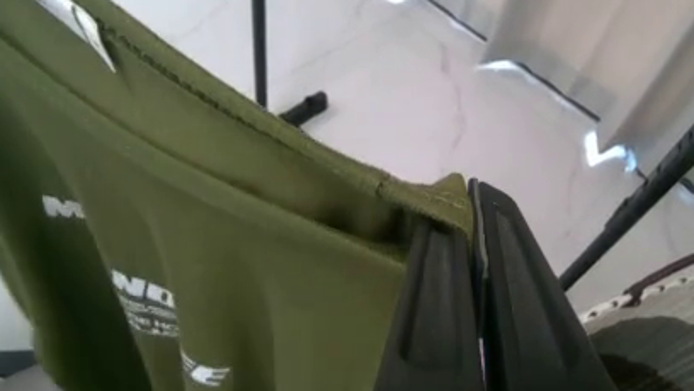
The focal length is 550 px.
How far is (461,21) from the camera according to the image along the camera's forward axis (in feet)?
5.46

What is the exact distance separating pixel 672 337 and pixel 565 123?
2.605 ft

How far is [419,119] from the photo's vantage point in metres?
1.44

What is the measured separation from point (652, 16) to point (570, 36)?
0.23m

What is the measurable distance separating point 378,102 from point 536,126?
1.444ft

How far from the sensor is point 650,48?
4.201 ft

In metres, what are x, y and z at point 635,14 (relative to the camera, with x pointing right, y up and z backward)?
(0.698, 0.442, -1.264)

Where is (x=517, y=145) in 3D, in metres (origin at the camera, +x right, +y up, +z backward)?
(0.455, 0.134, -1.423)

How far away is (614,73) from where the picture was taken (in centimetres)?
138.8

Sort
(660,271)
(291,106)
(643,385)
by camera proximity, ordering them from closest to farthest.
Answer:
1. (660,271)
2. (643,385)
3. (291,106)

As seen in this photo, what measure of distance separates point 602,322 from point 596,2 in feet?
3.14

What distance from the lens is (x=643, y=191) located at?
0.66 m

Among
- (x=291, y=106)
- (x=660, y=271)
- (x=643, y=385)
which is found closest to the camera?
(x=660, y=271)

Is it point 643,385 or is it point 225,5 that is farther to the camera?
point 225,5

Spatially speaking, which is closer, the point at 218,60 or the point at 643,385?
the point at 643,385

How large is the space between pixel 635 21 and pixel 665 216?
1.654ft

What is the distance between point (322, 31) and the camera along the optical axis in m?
1.59

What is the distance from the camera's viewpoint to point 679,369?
0.88 meters

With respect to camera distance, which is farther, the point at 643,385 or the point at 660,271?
the point at 643,385

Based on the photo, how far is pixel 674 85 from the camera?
1.23 meters

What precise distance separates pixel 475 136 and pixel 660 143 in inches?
18.75

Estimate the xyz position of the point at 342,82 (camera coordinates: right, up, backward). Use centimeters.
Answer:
(-0.6, 29.9, -148.6)

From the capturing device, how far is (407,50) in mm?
1584
